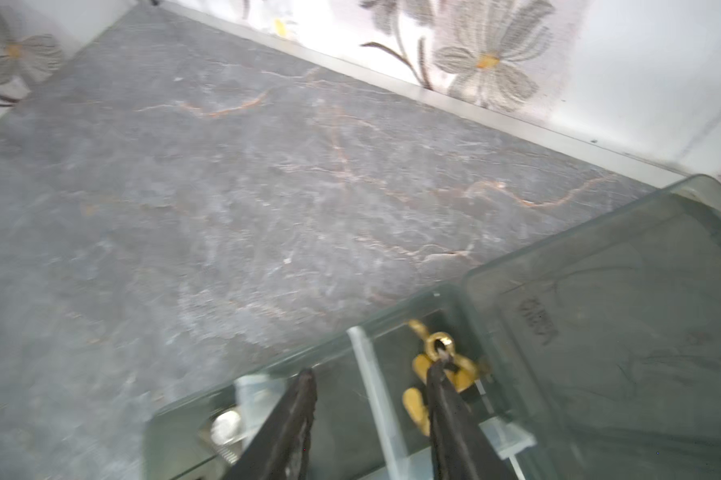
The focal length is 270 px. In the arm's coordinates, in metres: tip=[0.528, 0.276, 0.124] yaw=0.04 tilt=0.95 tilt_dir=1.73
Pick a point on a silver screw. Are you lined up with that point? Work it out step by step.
Silver screw: at (225, 428)
Where the gripper would land if lowered vertically: (388, 385)
Offset right in the picture: about -0.085 m
Offset up in the picture: about -0.020 m
Picture right, in the arm's axes = (cos(yaw), sin(yaw)) = (cos(0.04), sin(0.04)) = (0.999, 0.040)
Picture up, in the arm's axes = (-sin(yaw), cos(yaw)) = (-0.040, 0.999)
Move = offset right * picture right + offset up * picture up = -0.085 * (0.999, 0.040) + (-0.020) * (-0.040, 0.999) = (-0.084, -0.023) m
Goal = tip + move = (0.528, 0.276) + (-0.084, -0.023) = (0.444, 0.253) m
Distance to move = sqrt((-0.084)^2 + (-0.023)^2) = 0.087 m
Lined up (within 0.02 m)? 0.087 >= 0.02, so no
